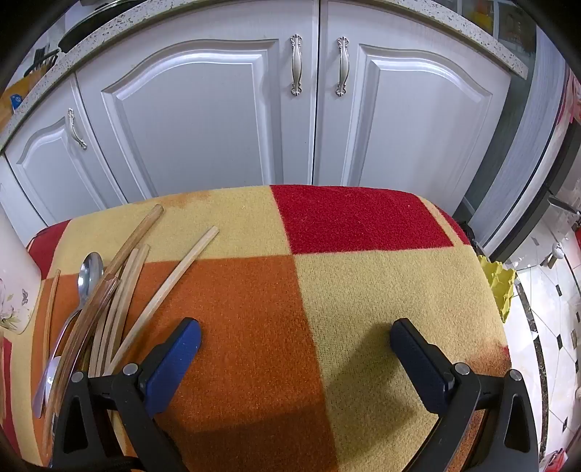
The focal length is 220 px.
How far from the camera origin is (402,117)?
0.323m

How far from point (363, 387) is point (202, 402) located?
79 mm

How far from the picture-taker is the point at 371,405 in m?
0.085

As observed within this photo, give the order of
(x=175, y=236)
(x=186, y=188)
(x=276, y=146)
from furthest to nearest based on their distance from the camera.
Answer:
(x=186, y=188) > (x=276, y=146) > (x=175, y=236)

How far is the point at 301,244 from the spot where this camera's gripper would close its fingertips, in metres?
0.047

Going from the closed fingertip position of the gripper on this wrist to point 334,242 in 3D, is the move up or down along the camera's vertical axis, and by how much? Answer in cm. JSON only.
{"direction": "up", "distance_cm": 4.6}

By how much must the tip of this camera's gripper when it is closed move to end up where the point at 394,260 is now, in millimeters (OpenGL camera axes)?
(64, 34, -5)

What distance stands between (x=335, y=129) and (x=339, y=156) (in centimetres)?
6.0

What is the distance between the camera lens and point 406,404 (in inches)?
3.27

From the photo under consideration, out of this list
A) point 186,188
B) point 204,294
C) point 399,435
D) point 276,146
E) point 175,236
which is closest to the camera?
point 399,435

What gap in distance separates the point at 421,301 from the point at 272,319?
0.288ft

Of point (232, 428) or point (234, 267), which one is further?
point (234, 267)

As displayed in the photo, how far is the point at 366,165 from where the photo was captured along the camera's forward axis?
16.48 inches

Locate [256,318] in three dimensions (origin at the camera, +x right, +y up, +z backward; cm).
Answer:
(-1.9, -3.2, -11.4)

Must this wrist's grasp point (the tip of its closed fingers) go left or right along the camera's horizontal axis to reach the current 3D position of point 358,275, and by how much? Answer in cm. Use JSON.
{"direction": "right", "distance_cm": 3.7}

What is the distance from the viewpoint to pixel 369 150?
1.275 feet

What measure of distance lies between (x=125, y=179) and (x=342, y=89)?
476 mm

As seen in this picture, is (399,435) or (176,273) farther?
(176,273)

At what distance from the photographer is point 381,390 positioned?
8.9cm

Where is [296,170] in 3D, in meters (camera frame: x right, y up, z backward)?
(0.008, 0.173, -0.423)

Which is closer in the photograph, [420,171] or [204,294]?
[204,294]

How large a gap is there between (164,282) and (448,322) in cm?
17.2

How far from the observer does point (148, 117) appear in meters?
0.280

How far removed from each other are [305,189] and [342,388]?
14.3 cm

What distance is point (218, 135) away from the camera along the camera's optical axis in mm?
342

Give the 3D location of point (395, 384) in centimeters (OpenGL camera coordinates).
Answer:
(5.1, -6.4, -9.0)

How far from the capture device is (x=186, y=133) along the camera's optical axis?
326 millimetres
